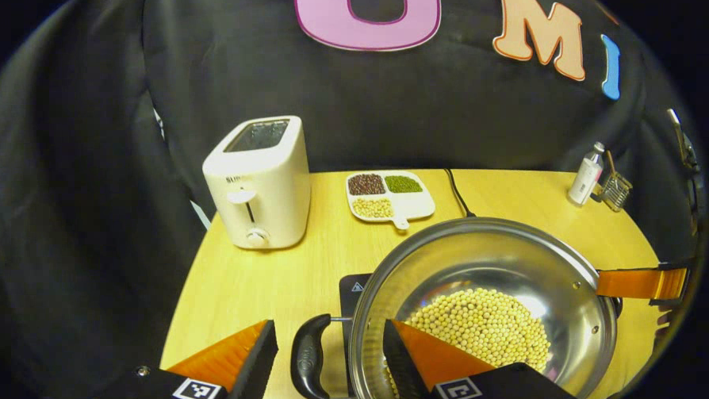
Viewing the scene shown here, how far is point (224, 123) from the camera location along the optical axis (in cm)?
44.8

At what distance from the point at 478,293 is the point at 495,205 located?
11.63 inches

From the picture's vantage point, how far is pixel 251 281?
30.6 centimetres

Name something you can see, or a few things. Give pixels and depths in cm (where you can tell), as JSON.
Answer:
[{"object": "white toaster", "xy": [256, 181], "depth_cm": 28.6}, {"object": "black induction cooktop", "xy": [354, 290]}, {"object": "steel pot", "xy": [455, 251], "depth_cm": 22.1}]

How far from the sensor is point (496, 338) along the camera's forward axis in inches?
7.23

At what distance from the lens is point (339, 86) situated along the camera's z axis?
42.2 cm

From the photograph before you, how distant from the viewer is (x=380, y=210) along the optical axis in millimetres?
422

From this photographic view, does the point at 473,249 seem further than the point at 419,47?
No

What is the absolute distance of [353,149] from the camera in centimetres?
51.9

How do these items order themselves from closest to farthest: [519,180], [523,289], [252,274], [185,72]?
[523,289] → [252,274] → [185,72] → [519,180]

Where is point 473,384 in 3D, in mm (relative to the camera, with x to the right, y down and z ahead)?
(46, 73, 59)

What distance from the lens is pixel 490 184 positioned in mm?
520

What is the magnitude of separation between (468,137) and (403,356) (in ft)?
1.728

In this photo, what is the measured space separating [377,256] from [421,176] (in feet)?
0.861

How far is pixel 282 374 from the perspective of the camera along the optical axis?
201 millimetres

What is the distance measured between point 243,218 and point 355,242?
0.170m

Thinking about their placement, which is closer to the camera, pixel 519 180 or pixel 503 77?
pixel 503 77

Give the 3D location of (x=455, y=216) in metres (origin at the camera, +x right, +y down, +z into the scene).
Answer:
(0.182, 0.033, 0.429)
